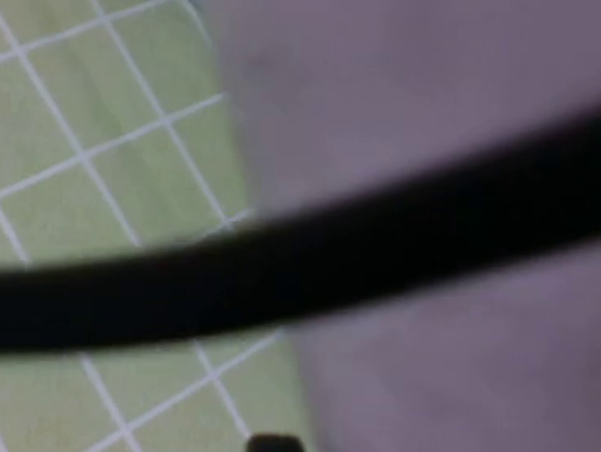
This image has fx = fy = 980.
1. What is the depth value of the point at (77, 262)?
35.7 centimetres.
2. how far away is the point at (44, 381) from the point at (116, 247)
5.9 centimetres.
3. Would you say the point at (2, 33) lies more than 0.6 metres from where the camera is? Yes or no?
No.
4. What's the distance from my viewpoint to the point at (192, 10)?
42.2 centimetres.
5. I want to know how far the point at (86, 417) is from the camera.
33.9 centimetres.
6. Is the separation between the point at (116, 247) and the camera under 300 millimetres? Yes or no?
No.
